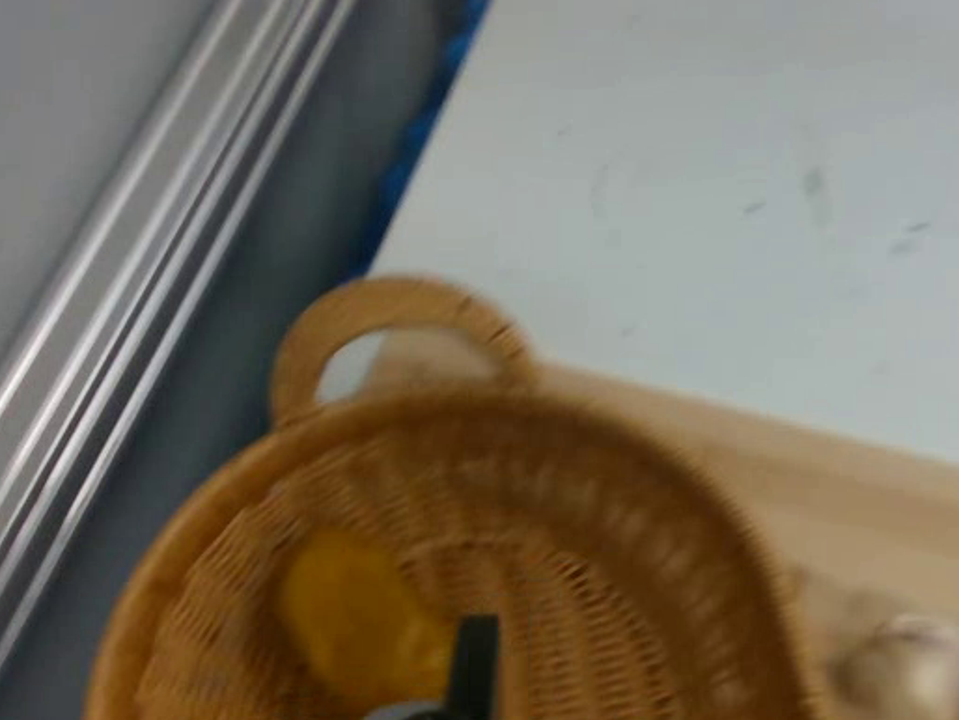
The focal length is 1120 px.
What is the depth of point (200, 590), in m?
0.43
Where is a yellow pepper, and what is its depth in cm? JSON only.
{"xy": [353, 618], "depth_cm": 42.3}
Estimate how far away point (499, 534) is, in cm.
46.9
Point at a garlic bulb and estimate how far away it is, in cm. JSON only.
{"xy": [903, 679], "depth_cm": 44.0}
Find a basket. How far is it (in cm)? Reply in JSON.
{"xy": [614, 540], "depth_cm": 46.2}
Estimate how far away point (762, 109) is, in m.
0.58
